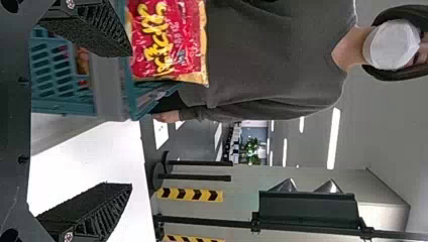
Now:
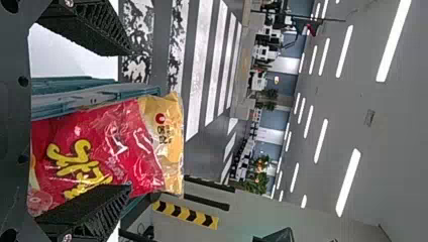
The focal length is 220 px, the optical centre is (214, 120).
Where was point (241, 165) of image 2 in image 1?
[232, 152]
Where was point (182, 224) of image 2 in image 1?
[189, 204]
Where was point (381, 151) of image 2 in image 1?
[357, 103]
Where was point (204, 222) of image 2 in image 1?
[210, 197]
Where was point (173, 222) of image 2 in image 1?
[180, 204]
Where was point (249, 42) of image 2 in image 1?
hidden
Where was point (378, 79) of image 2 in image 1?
hidden
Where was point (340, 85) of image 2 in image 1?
hidden
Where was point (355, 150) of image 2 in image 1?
[335, 109]
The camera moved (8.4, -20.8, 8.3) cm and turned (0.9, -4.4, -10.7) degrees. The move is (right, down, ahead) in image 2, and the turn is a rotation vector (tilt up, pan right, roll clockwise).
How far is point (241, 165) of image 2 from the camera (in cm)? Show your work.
In image 1: (232, 152)
Lens distortion: small
Without the rotation = (232, 152) rotated by (-0.9, 4.4, 10.7) degrees = (242, 160)
Disparity in y = 160 − 165 = -5 px, too small to triangulate
Depth by eye ≈ 982.3 cm
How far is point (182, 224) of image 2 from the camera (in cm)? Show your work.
In image 1: (189, 204)
Lens distortion: small
Without the rotation = (189, 204) rotated by (-0.9, 4.4, 10.7) degrees = (190, 203)
Disparity in y = 203 − 224 = -21 px
Pixels from centre = 203 − 120 = 83 px
Depth = (focal length × move down − pixels from centre × move ahead) ÷ disparity = (220 × (-20.8) − 83 × 8.3) ÷ (-21) = (-4576 − 688.9) ÷ (-21) = -5264.9 ÷ (-21) = 250.7 cm
